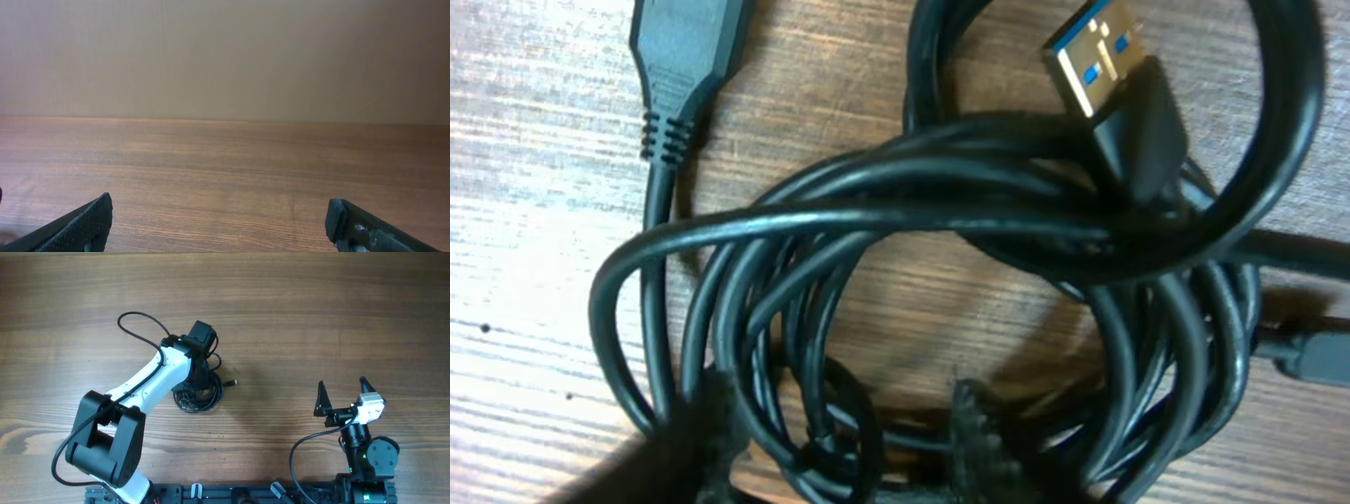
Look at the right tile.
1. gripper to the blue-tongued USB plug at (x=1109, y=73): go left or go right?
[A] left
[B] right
[B]
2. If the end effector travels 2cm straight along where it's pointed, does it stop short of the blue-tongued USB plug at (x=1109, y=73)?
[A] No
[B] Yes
[A]
